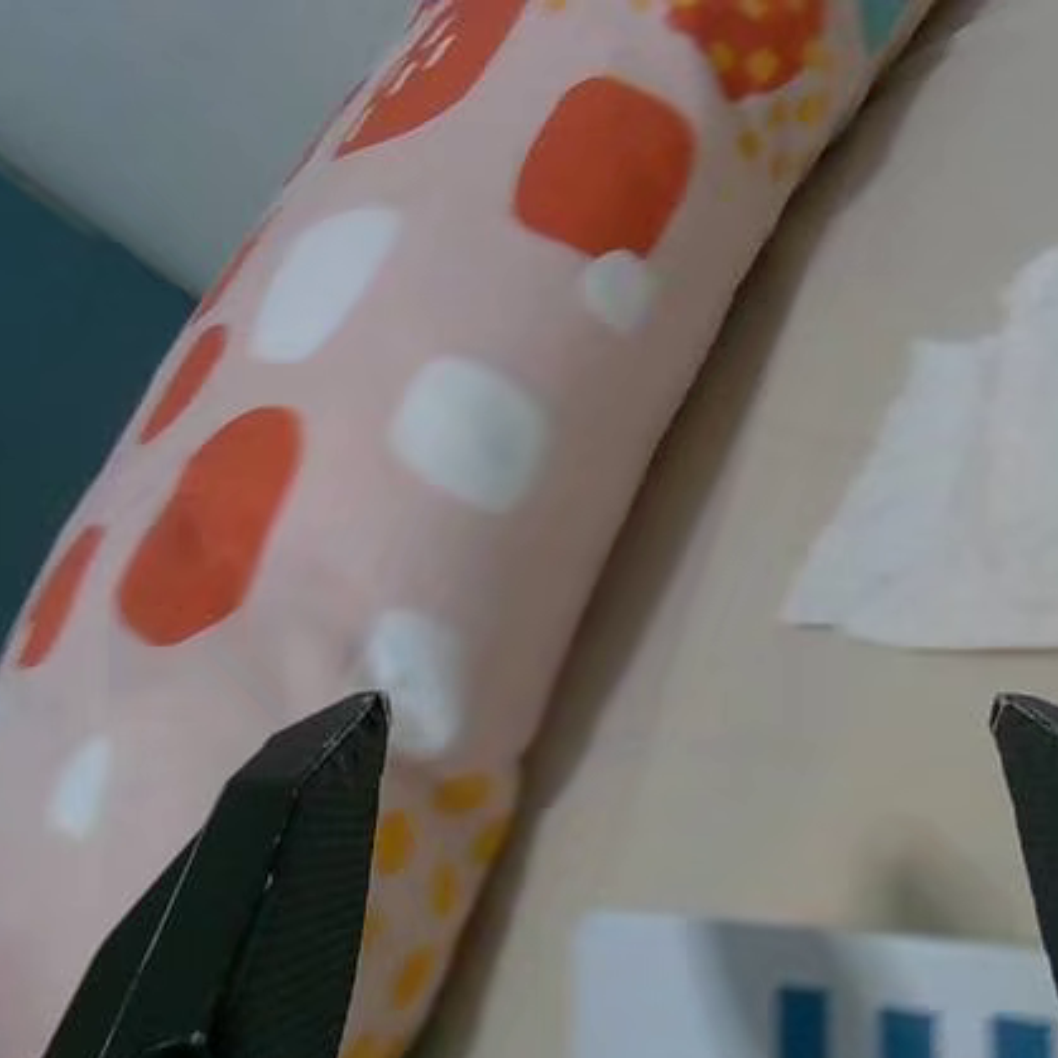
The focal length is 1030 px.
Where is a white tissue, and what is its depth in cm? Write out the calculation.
Location: (1001, 523)
Edges: (968, 648), (1025, 269)
Apparent size = √((1025 - 968)² + (648 - 269)²) = 383 px
Actual size ≈ 9.0 cm
Distance = focal length × actual size / apparent size = 1030 × 9.0 / 383 = 24.2 cm
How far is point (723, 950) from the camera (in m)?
0.148
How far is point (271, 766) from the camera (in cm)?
9.1
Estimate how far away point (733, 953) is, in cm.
14.7
